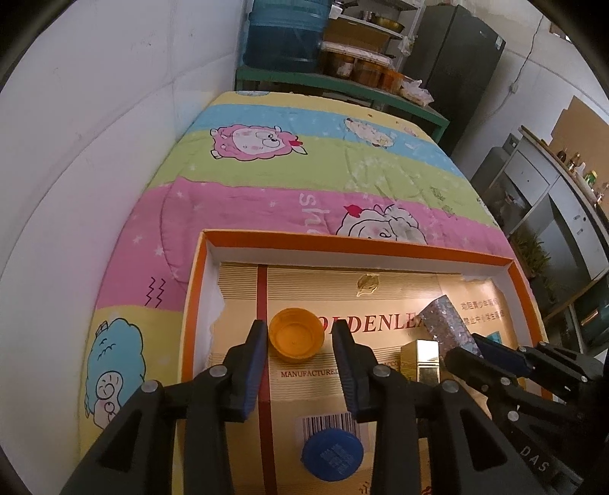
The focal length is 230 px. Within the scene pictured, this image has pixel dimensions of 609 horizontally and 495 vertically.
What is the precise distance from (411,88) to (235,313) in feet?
3.18

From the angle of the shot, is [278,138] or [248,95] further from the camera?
[248,95]

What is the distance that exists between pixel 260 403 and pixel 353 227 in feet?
0.50

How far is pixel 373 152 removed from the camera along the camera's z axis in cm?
29.6

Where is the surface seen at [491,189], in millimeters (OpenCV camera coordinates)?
(1165, -465, 1024)

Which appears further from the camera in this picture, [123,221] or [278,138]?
[278,138]

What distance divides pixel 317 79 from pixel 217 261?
0.74 meters

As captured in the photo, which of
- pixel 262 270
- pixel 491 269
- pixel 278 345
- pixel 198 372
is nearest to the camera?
pixel 198 372

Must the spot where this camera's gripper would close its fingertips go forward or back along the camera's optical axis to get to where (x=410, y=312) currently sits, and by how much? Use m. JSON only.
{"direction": "forward", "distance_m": 0.025}

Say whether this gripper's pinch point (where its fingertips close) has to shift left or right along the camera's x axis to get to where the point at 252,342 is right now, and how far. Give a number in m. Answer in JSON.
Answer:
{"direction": "left", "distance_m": 0.022}

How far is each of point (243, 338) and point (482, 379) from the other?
144 millimetres

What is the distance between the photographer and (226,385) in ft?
0.24

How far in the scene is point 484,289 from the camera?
0.19m

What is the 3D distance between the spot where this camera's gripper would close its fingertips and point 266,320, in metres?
0.02

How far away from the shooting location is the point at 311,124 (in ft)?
1.04

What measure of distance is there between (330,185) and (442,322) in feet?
0.54

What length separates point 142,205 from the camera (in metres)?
0.17

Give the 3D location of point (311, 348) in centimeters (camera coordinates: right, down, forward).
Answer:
(0.5, 4.6, 12.4)

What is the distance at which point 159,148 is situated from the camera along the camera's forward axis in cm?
21.1

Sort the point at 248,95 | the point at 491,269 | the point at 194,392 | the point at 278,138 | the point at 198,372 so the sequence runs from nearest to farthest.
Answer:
the point at 194,392
the point at 198,372
the point at 491,269
the point at 278,138
the point at 248,95

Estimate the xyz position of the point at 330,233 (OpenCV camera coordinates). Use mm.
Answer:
(24, -26, 186)

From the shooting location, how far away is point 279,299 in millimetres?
144

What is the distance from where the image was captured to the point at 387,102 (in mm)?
642

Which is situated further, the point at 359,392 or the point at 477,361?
the point at 477,361

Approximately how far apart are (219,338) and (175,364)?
0.03 m

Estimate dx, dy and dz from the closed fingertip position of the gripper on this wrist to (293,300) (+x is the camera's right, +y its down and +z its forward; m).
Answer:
(-0.005, -0.013, 0.015)

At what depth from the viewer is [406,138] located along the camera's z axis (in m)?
0.38
